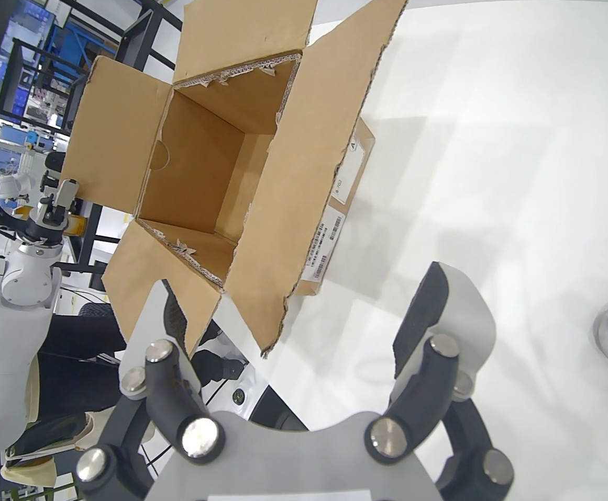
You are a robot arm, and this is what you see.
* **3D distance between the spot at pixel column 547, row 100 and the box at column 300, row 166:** 27 cm
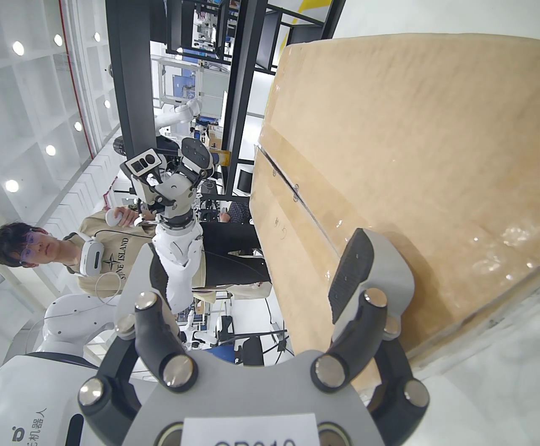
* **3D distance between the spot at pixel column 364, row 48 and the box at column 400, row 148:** 7 cm
